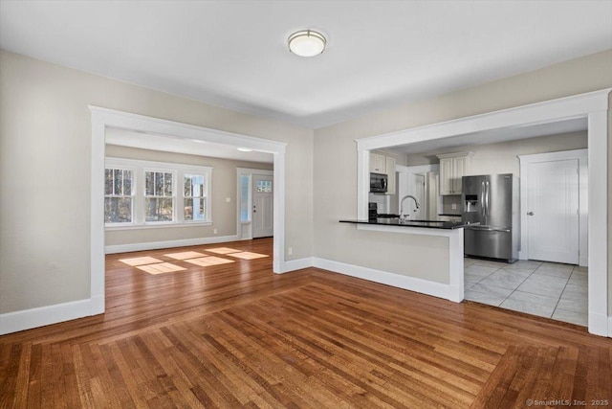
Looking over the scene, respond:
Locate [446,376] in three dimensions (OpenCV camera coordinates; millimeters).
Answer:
(960, 1180, 2006)

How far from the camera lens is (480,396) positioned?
5.92 feet

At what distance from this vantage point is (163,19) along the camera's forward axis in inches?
86.8

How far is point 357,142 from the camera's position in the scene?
4.67m

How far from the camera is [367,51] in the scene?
2.66m

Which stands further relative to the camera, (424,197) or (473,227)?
(424,197)

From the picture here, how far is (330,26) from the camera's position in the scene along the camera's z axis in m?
2.29

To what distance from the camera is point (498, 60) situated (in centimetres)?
284

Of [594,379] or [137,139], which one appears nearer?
[594,379]

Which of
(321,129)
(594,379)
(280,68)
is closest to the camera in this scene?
(594,379)

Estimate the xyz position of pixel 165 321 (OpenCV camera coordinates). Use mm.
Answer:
(-1409, 1173, 2943)

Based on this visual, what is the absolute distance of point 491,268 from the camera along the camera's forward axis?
5297mm

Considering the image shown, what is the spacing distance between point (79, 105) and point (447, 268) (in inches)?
178

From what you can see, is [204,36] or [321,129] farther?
[321,129]

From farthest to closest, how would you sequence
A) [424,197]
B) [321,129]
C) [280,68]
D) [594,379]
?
[424,197] → [321,129] → [280,68] → [594,379]

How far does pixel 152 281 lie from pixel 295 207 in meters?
2.51

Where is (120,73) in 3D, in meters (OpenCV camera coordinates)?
(-1.95, -1.38, 3.09)

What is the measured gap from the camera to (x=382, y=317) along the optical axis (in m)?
3.03

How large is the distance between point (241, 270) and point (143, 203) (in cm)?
378

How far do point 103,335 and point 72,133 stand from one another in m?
2.01

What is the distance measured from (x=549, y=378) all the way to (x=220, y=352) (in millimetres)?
2365

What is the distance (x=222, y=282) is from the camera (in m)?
4.37

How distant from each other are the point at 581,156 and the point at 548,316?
4162 millimetres
